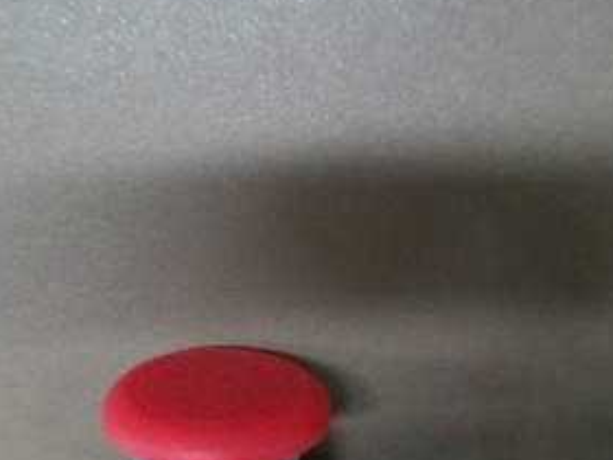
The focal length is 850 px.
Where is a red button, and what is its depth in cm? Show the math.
Pixel: (209, 415)
Endpoints: (103, 416), (329, 416)
Span in pixels = 329 - 103 = 226 px
Physical span ≈ 3.7 cm
Depth = focal length * physical span / span in pixels = 850 * 3.7 / 226 = 13.9 cm
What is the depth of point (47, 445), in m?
0.165
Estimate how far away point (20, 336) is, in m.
0.159
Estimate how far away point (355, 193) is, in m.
0.148
